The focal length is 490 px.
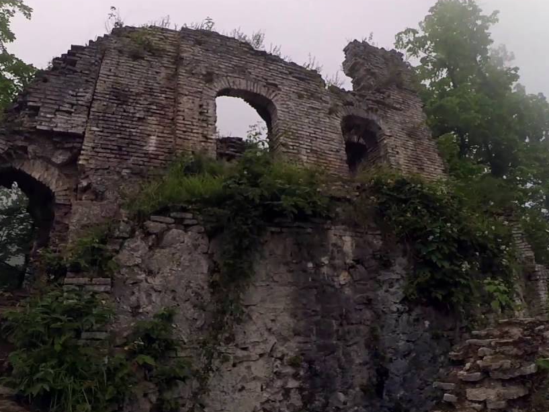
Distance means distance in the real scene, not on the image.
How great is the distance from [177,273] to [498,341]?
3405 millimetres

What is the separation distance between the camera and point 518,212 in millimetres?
12413

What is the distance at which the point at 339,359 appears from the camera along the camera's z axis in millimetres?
5939

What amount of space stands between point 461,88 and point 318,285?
453 inches

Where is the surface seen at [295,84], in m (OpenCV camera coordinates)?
(0.38, -2.24, 9.09)

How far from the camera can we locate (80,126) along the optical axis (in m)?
6.99

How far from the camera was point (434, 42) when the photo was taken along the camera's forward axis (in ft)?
55.0

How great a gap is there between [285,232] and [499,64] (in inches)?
540

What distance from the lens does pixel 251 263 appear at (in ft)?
19.3

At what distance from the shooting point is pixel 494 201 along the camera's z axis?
10.7 m

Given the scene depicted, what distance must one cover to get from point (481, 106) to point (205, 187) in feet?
39.1

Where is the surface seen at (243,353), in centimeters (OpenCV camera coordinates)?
(-35, 166, 555)

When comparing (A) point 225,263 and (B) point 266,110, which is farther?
(B) point 266,110

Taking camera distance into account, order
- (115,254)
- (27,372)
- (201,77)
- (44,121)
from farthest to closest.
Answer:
1. (201,77)
2. (44,121)
3. (115,254)
4. (27,372)

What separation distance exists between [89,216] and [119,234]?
3.13 ft

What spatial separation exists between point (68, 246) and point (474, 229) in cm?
550

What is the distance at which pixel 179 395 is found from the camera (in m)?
5.07

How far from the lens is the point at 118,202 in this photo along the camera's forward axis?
644 cm

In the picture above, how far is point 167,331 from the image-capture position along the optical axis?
5.13m

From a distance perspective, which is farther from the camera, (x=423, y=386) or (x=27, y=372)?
(x=423, y=386)

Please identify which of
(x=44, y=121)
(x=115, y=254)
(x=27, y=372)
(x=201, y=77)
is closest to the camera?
(x=27, y=372)

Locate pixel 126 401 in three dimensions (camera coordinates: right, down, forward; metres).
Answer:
(-1.44, 1.90, 4.74)

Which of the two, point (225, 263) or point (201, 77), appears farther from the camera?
point (201, 77)
